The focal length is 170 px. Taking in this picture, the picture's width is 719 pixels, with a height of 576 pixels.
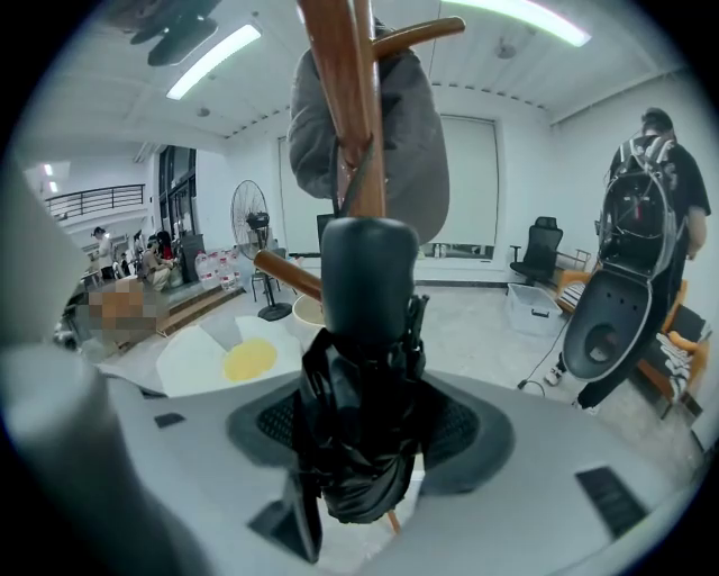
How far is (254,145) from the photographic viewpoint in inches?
86.59

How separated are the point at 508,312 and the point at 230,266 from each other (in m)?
3.95

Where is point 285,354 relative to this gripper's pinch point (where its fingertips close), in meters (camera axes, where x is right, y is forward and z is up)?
(-0.465, 0.811, -0.362)

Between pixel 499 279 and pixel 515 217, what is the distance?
962 mm

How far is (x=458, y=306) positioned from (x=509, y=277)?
48.45 inches

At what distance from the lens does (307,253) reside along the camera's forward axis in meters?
2.96

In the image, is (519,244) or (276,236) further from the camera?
(276,236)

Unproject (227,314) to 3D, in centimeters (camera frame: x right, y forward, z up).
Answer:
(-180.0, 184.7, -37.8)

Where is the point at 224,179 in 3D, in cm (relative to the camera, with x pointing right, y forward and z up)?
(-288.1, 252.5, 217.9)

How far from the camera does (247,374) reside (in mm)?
760

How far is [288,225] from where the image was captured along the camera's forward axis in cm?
282.9

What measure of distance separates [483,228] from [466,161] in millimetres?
1049

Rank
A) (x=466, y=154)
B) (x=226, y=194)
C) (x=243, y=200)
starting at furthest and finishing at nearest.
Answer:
(x=226, y=194), (x=466, y=154), (x=243, y=200)

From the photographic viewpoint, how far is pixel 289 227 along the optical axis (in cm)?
283.8

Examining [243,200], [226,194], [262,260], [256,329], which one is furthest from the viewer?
[226,194]

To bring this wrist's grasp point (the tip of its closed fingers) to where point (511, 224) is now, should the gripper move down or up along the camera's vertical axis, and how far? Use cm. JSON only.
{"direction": "up", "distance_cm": 94.2}

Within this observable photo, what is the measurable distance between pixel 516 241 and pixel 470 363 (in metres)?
2.16

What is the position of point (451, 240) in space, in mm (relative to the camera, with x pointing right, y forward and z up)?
(1334, 2399, 702)

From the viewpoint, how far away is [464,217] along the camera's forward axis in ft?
7.32

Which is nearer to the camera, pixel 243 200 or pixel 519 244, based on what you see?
pixel 243 200

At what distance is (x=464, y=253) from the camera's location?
2.50 m

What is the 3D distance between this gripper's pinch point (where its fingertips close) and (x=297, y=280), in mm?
78

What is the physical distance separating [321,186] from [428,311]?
6.070 feet

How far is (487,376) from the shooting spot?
0.89m

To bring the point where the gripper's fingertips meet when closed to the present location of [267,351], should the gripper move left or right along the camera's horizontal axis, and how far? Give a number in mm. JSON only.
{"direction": "left", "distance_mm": 596}

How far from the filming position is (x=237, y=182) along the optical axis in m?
2.51

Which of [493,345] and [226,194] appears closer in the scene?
[493,345]
